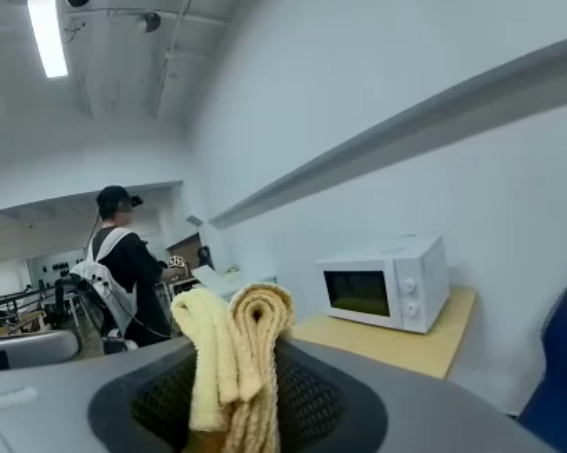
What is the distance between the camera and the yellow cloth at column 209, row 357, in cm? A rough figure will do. 8 cm
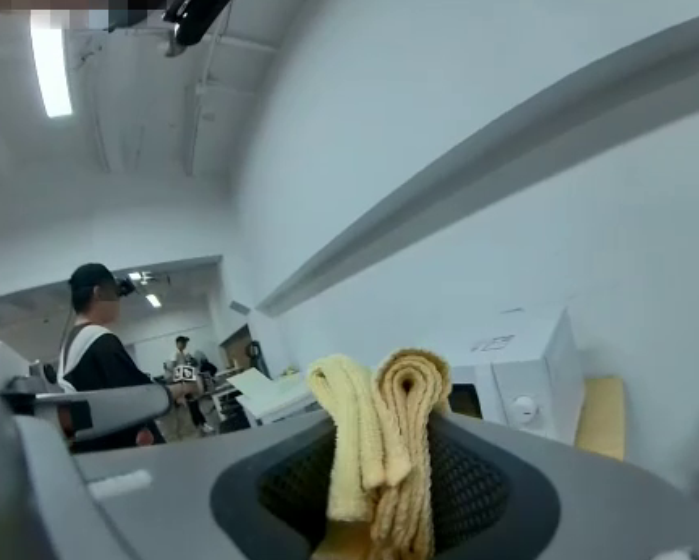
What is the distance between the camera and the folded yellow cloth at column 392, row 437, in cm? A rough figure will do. 8 cm
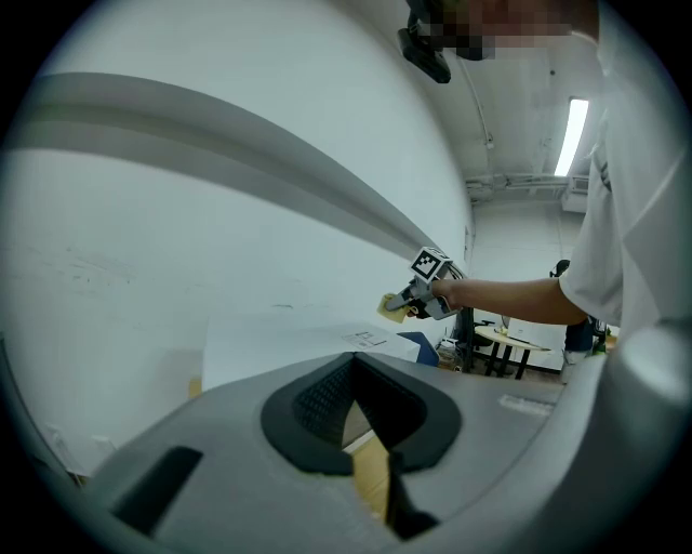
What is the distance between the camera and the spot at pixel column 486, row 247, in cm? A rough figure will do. 256 cm
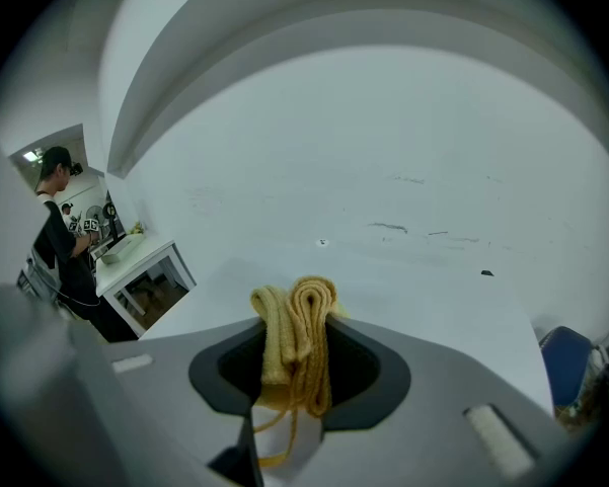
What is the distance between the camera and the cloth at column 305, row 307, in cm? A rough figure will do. 9 cm
